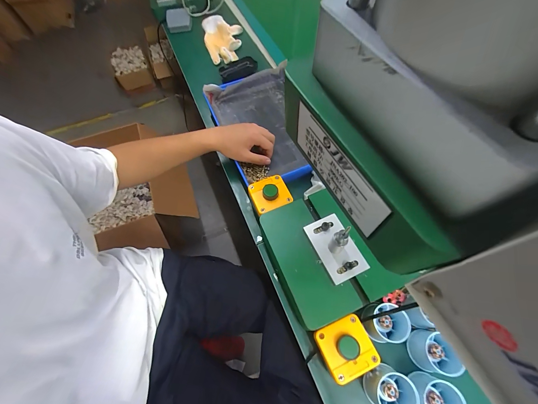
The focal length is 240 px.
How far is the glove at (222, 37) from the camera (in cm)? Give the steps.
Opposite edges: (217, 14), (217, 65)
Real size ≈ 15.8 cm
Apparent size = 65 - 14 = 51 px
Depth = focal length · real size / apparent size = 240 · 15.8 / 51 = 74.4 cm
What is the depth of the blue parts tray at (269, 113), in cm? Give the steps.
Opposite edges: (254, 73), (287, 182)
Real size ≈ 27.2 cm
Apparent size = √((287 - 254)² + (182 - 73)²) = 114 px
Depth = focal length · real size / apparent size = 240 · 27.2 / 114 = 57.3 cm
